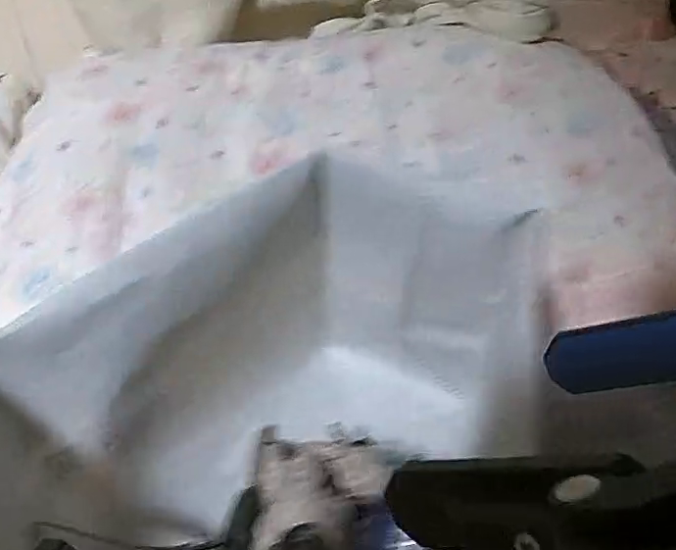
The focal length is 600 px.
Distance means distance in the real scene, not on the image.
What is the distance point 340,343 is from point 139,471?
14.0cm

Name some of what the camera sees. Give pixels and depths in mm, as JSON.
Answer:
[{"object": "open white box", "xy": [215, 293], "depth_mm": 301}, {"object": "floral quilt", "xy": [342, 119], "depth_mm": 475}]

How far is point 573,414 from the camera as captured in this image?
0.342m

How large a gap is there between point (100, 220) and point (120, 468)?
7.65 inches

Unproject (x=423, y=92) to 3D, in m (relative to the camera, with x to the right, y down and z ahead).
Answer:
(0.073, -0.155, 0.492)

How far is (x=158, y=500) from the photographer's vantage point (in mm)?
295

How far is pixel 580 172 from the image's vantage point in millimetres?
448

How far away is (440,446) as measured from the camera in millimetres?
324

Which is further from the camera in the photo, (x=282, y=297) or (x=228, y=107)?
(x=228, y=107)

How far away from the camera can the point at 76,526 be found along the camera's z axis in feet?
0.842

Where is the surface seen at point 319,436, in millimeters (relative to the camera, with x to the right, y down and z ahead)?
(-10, 89, 325)

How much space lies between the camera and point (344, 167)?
0.931 ft

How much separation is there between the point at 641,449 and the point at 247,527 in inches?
9.33

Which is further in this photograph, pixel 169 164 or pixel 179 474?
pixel 169 164

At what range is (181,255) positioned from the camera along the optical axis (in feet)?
0.895

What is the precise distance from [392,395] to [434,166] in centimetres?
18.8

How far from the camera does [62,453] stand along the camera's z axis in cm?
25.9
